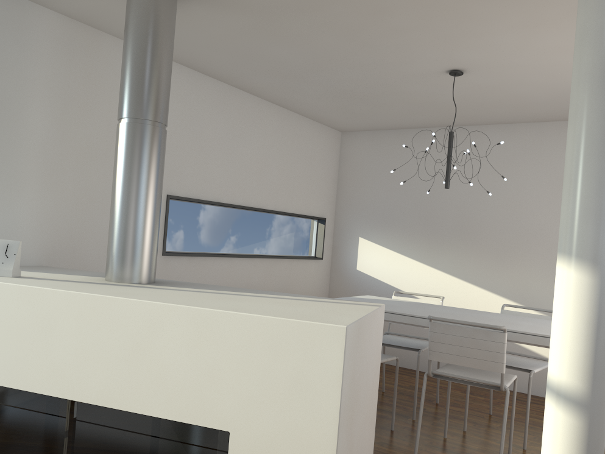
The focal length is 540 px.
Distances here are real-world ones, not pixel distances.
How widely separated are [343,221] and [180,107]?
223 cm

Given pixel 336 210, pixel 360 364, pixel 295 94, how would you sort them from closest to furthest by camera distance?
pixel 360 364
pixel 295 94
pixel 336 210

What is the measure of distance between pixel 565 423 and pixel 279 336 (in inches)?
32.6

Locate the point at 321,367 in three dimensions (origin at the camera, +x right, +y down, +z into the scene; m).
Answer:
(0.06, 0.43, 1.65)

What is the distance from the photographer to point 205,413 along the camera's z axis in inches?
69.5

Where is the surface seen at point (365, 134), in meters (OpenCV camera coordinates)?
(0.62, -0.90, 5.29)

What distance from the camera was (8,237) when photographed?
2.75m

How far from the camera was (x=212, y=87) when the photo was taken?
12.8 ft

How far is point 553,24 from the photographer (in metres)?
2.56

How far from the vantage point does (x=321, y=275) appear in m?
5.27

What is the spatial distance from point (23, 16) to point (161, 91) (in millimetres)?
973

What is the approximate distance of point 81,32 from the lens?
304 cm

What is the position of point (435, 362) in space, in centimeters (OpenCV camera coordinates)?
(118, 120, 475)

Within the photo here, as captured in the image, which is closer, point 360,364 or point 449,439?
point 360,364

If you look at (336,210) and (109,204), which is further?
(336,210)

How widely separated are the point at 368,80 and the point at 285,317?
2.37 meters

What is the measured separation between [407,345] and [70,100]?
2.55 meters

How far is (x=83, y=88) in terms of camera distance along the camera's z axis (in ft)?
10.0

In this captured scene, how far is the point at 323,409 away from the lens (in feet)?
5.40

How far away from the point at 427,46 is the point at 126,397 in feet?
7.59

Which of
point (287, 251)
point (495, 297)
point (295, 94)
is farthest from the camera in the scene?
point (287, 251)

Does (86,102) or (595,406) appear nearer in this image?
(595,406)

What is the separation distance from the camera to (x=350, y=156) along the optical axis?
17.6 ft
